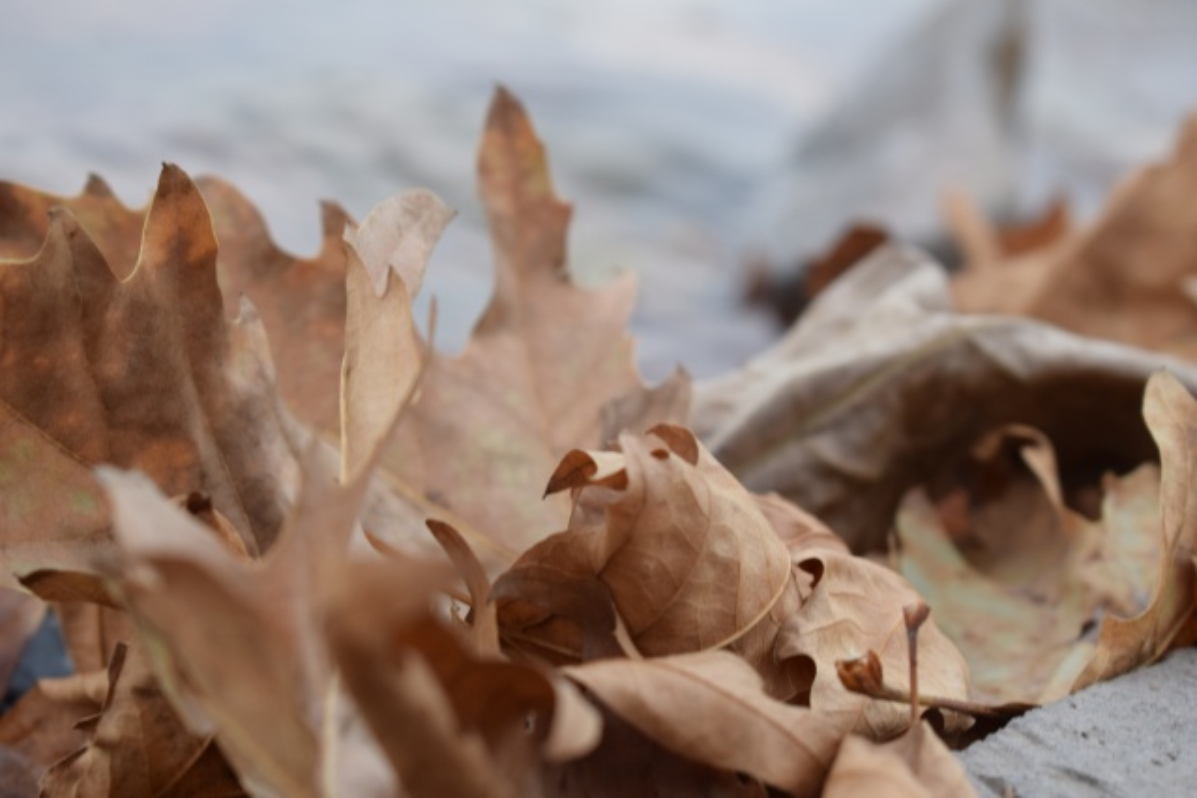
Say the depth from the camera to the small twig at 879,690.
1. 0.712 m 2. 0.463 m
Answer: 2
